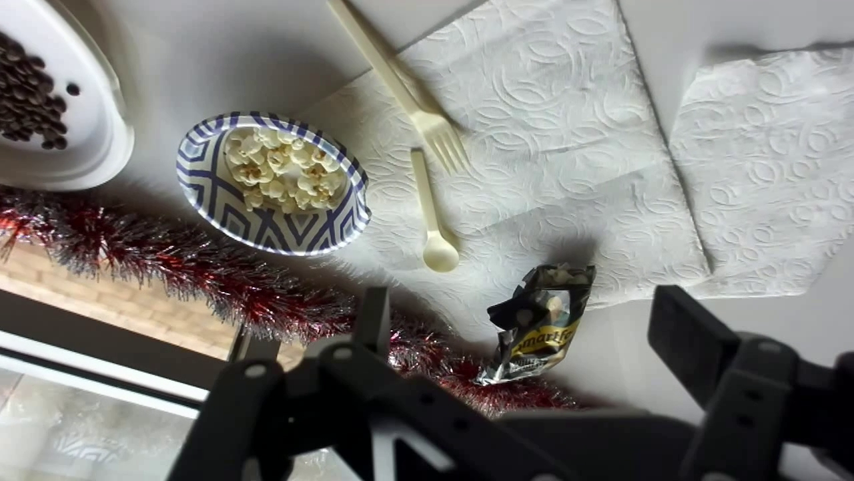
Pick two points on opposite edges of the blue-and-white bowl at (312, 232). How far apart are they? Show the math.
Actual span ≈ 14.6 cm
Edge pixels: (178, 151), (370, 215)
Apparent span = √((370 − 178)² + (215 − 151)²) = 202 px
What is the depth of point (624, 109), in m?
0.340
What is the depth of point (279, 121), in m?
0.327
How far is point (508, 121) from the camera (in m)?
0.356
